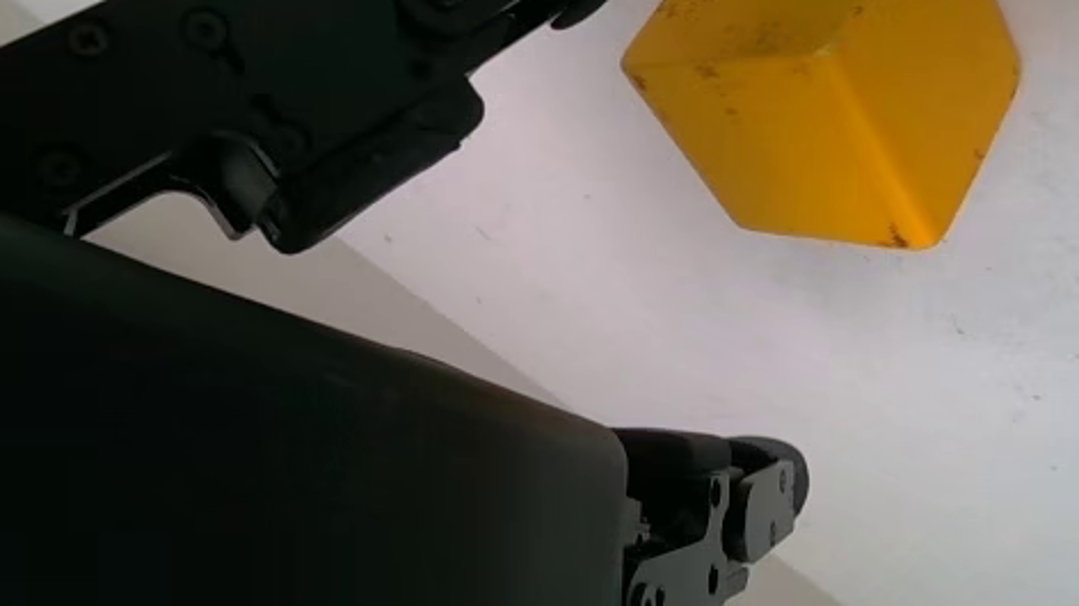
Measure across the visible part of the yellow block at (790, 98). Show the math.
Real span ≈ 6.3 cm
Edges: (677, 146), (1000, 9)
Apparent span = √((1000 - 677)² + (146 - 9)²) = 351 px
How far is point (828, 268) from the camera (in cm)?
28.3
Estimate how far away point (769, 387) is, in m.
0.404
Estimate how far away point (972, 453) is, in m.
0.332
